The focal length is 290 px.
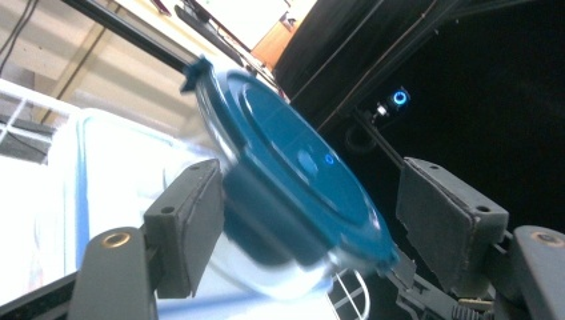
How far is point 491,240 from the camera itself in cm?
6.7

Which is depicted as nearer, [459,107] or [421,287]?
[421,287]

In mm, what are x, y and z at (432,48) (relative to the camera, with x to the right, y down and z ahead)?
(662, -494, 1272)

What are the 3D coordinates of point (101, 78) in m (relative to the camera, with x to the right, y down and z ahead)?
(-0.749, -0.341, 1.189)

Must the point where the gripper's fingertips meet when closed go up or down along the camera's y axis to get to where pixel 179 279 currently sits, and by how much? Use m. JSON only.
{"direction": "down", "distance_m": 0.021}

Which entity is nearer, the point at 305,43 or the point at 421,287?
the point at 421,287

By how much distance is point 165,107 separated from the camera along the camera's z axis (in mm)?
1453

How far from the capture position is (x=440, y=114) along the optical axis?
1230 millimetres

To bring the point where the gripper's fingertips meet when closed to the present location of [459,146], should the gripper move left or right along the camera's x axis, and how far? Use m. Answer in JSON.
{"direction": "right", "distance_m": 0.711}

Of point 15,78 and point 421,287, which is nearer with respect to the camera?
point 421,287

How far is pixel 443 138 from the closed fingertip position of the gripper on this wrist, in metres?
1.293

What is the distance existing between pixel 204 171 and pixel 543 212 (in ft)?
4.273

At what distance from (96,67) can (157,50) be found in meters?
0.482

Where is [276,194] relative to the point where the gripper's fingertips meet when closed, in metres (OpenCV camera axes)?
(-0.012, 0.005, -0.008)

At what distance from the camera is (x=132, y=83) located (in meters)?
1.269

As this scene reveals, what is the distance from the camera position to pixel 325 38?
1.751 metres

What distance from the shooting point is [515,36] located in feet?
3.559

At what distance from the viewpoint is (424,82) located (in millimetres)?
1281

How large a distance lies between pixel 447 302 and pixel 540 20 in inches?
50.57

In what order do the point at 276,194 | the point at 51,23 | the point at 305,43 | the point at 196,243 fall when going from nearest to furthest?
the point at 196,243 → the point at 276,194 → the point at 51,23 → the point at 305,43

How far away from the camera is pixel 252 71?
1.639 meters

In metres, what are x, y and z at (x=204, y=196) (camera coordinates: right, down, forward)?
(-0.022, 0.010, 0.080)

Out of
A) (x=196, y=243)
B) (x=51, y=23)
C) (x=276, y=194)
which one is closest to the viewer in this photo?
(x=196, y=243)

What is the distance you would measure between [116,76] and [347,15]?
1.266m

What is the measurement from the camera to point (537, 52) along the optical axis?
1036 mm

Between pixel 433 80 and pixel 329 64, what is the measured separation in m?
0.459

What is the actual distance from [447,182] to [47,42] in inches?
52.42
